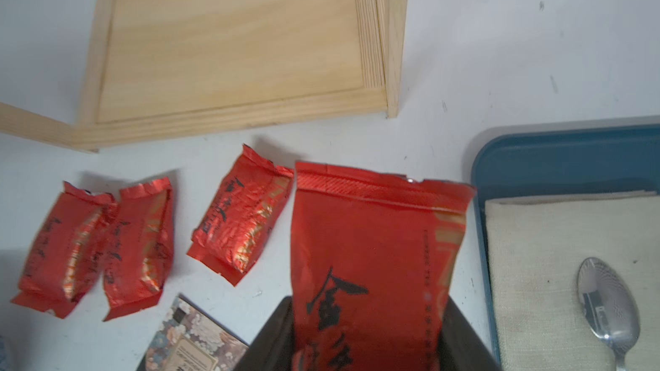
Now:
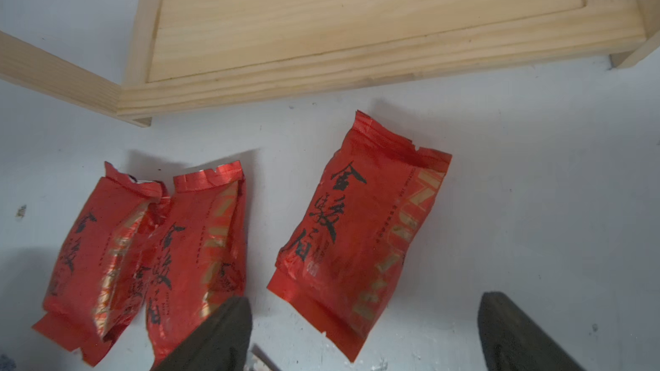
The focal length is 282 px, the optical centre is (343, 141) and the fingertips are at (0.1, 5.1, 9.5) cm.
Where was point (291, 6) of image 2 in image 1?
[203, 74]
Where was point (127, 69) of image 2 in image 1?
[79, 113]
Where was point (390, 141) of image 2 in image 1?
[262, 161]
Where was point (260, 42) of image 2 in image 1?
[181, 97]
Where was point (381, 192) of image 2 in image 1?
[252, 192]
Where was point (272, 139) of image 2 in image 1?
[191, 161]
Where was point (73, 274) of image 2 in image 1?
[44, 259]
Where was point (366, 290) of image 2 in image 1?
[242, 246]
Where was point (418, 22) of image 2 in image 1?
[280, 90]
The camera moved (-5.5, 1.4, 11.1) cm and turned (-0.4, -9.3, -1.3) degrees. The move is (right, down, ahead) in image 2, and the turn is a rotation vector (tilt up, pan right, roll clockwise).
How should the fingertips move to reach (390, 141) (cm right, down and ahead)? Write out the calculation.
In image 1: (262, 161)
Lens distortion: small
With the camera's turn undone = (262, 161) rotated by (0.4, 9.3, 1.3) degrees = (309, 157)
Parallax in x = 309 - 390 = -81 px
Pixels from centre = 309 - 343 = -34 px
Depth = (focal length × move right - pixels from centre × move ahead) / parallax = (282 × (-5.5) - (-34) × 11.1) / (-81) = (-1551 - (-377.4)) / (-81) = -1173.6 / (-81) = 14.5 cm
Right of the camera = (x - centre x) × depth / focal length = (390 - 343) × 14.5 / 282 = 2.4 cm
Down from the camera = (y - centre y) × depth / focal length = (141 - 141) × 14.5 / 282 = 0.0 cm
Offset = (right, down, depth) - fingertips = (2.4, 0.0, 14.5) - (0.1, 5.1, 9.5) = (2.3, -5.1, 5.0) cm
Between the fingers? no
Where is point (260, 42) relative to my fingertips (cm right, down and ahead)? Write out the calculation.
In image 1: (181, 97)
Lens distortion: small
With the camera's turn undone = (181, 97) rotated by (0.4, 9.3, 1.3) degrees = (238, 95)
Parallax in y = 95 - 42 = 53 px
Pixels from centre = 95 - 141 = -46 px
Depth = (focal length × move down - pixels from centre × move ahead) / parallax = (282 × 1.4 - (-46) × 11.1) / 53 = (394.8 - (-510.6)) / 53 = 905.4 / 53 = 17.1 cm
Right of the camera ≈ -5.1 cm
Down from the camera ≈ -5.6 cm
Offset = (right, down, depth) - fingertips = (-5.1, -5.6, 17.1) - (0.1, 5.1, 9.5) = (-5.2, -10.7, 7.6) cm
Between the fingers? no
